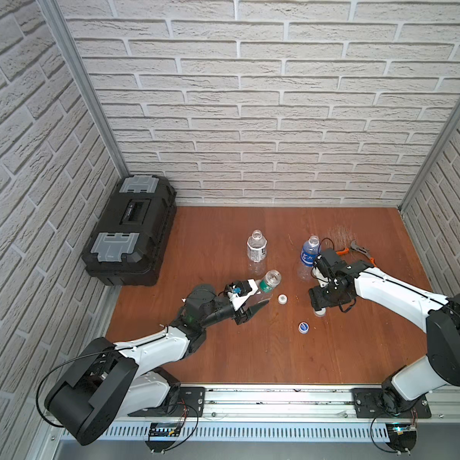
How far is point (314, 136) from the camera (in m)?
1.015
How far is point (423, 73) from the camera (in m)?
0.849
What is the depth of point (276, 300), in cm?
95.4
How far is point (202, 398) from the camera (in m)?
0.758
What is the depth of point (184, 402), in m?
0.751
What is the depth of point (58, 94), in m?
0.764
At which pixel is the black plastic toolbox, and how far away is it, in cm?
(127, 245), 86.9 cm
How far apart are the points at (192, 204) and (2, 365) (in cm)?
81.4
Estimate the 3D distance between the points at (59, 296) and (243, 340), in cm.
54.3
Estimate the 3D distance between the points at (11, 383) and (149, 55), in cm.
91.2
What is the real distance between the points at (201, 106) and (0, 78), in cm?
50.2
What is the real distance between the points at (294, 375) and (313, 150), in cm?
78.1
